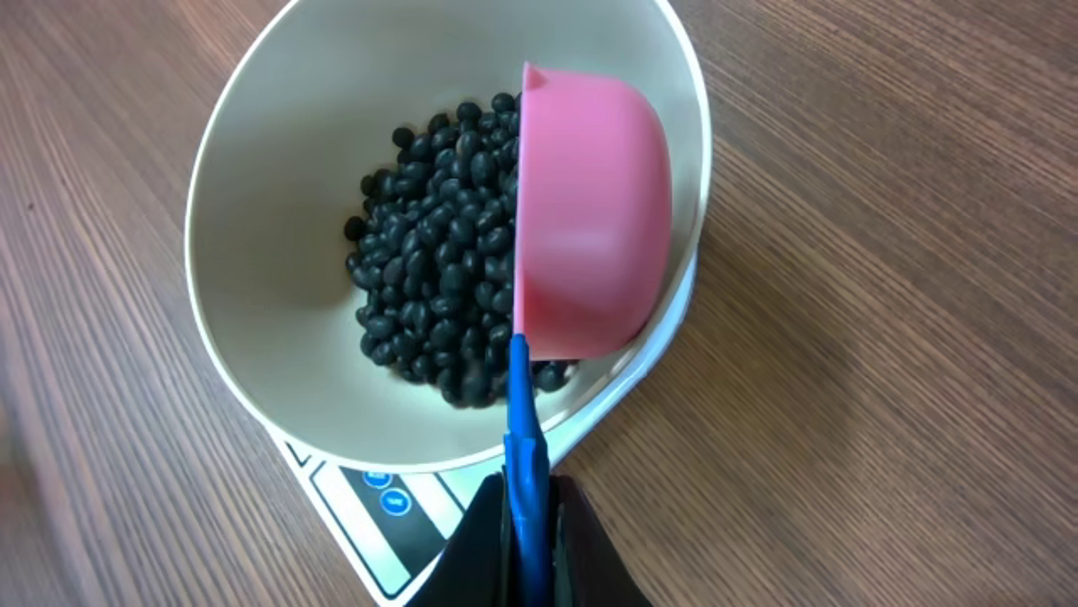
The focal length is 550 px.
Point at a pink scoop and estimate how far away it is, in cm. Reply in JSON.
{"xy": [587, 228], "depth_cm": 12.0}
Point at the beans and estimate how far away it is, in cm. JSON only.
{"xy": [435, 245], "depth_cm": 19.7}
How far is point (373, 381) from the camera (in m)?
0.200
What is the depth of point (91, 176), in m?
0.370
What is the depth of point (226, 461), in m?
0.287
